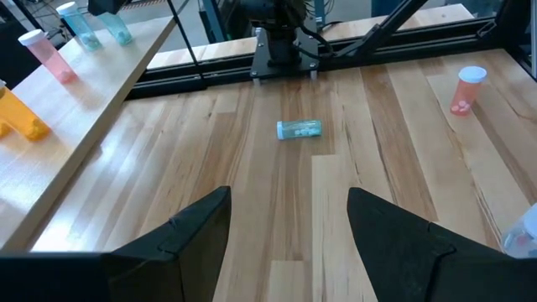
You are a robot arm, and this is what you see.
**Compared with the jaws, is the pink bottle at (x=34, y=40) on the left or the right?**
Left.

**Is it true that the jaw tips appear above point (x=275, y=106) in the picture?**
No.

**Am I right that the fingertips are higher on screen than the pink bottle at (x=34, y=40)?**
No.

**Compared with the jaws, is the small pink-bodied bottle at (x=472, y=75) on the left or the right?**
Right.

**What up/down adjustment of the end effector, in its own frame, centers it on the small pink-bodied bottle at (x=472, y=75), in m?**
Up by 0.033 meters.

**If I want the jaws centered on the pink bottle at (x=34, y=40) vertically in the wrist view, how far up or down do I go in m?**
Up by 0.074 meters.

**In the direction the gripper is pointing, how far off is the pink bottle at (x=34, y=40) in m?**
0.274 meters.

